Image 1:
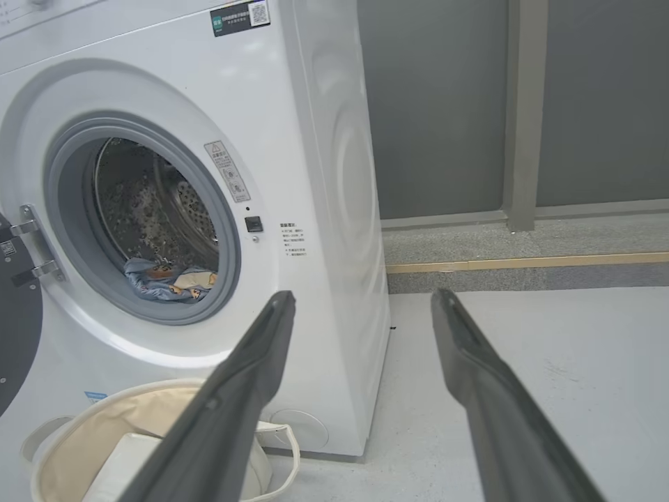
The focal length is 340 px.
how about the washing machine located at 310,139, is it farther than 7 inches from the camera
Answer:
yes
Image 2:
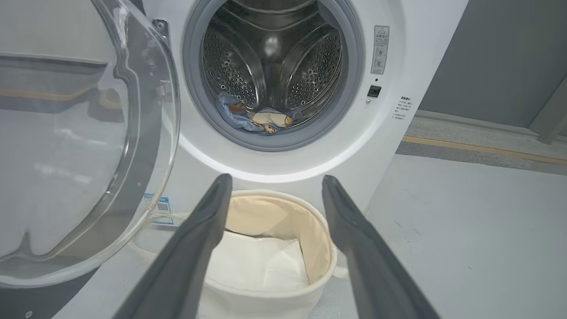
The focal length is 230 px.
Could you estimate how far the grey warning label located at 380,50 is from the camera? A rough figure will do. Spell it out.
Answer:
sixteen inches
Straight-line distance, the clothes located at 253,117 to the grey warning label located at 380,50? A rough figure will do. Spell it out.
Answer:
twelve inches
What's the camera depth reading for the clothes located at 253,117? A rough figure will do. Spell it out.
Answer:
twenty-one inches
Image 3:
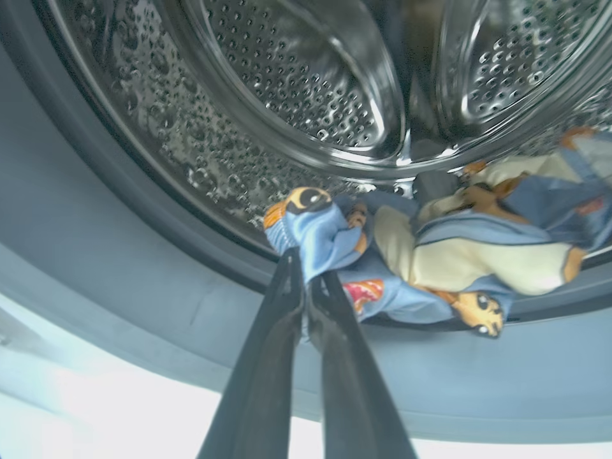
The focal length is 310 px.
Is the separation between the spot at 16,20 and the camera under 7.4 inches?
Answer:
yes
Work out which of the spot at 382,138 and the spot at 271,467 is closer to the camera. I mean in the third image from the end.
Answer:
the spot at 271,467
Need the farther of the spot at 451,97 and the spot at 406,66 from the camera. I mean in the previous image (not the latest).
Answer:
the spot at 451,97
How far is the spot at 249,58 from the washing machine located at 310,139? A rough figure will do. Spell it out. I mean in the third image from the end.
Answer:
four inches
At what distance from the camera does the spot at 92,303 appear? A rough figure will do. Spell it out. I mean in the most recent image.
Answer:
five inches
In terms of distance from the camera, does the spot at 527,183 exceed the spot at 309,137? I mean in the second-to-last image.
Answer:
yes
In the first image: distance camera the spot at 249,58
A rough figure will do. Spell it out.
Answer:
fifteen inches
